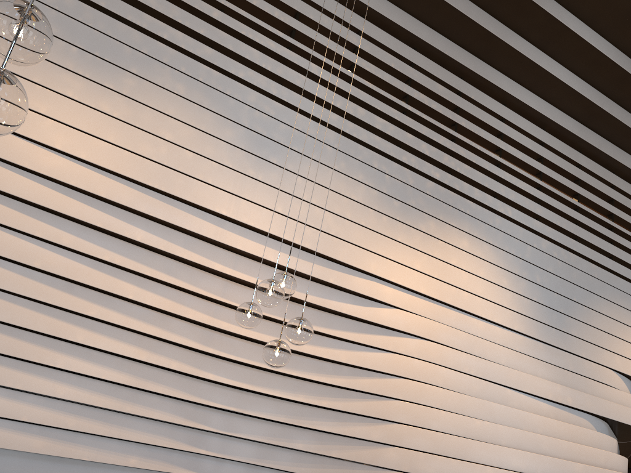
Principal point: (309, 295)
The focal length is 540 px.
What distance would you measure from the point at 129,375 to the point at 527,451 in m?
3.26

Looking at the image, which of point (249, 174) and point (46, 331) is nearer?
point (46, 331)

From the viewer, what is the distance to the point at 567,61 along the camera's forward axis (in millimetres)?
5373

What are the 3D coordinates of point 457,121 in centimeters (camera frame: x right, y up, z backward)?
(142, 166, -518)

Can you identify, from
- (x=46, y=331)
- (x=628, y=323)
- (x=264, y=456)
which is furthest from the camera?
(x=628, y=323)

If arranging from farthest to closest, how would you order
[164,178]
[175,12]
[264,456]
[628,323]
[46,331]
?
[628,323]
[264,456]
[175,12]
[164,178]
[46,331]

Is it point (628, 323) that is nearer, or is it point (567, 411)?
point (567, 411)

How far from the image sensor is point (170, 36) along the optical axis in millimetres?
3833

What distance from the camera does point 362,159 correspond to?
4.48m

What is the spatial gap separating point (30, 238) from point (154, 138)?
1.02 metres

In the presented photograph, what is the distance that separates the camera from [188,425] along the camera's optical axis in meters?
4.10

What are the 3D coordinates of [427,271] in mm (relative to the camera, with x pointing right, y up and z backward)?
(1005, 199, -4622)

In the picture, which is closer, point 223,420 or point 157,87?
point 157,87

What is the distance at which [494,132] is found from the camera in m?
5.51

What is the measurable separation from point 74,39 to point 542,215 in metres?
4.42

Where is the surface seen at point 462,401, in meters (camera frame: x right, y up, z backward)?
(1.28, -0.89, -4.52)

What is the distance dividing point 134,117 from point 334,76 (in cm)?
174

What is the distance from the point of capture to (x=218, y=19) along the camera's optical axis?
404 centimetres

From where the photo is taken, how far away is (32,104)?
332 cm

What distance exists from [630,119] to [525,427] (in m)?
3.60

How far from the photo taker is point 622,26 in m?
5.08

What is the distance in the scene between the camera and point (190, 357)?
13.1 feet

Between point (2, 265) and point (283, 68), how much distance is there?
2488 millimetres
